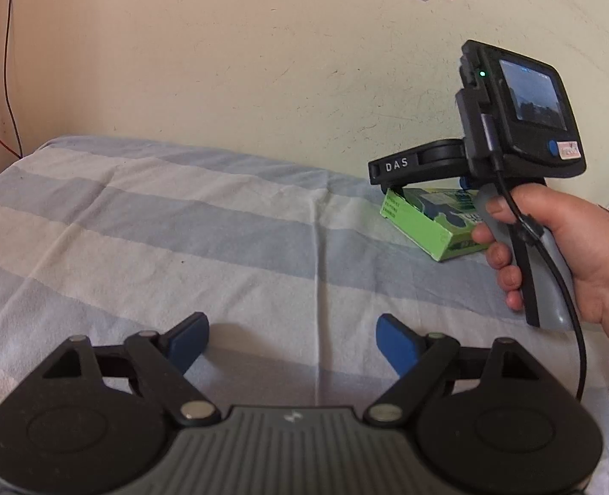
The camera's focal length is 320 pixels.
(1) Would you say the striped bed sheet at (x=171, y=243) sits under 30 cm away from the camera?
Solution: Yes.
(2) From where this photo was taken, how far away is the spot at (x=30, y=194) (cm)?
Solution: That's 21.2 cm.
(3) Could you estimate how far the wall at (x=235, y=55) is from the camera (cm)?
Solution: 26.3 cm or so.
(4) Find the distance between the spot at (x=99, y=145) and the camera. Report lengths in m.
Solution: The camera is 0.298 m from the spot at (x=99, y=145).
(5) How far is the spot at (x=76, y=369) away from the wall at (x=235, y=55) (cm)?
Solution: Around 29.5 cm, point to point.
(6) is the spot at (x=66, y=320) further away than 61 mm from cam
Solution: Yes.
